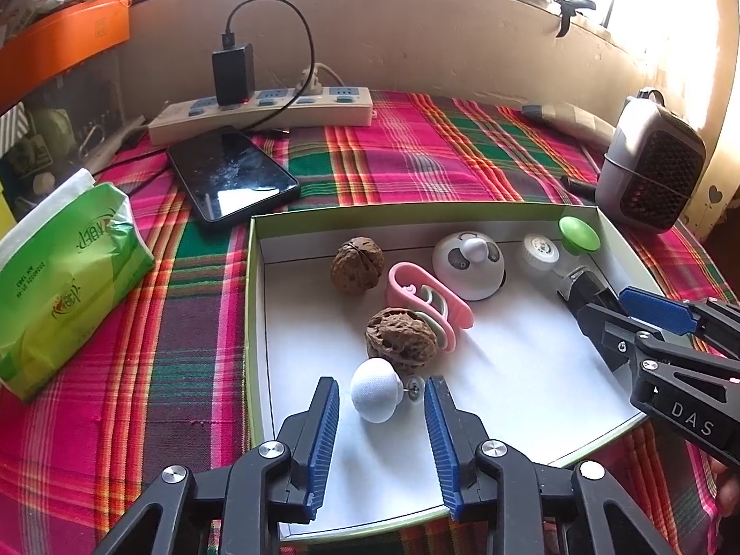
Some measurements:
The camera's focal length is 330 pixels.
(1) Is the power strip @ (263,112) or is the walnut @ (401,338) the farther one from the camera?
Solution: power strip
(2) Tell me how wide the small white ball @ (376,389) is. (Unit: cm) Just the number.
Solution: 2
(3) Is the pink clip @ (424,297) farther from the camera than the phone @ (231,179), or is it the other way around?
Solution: phone
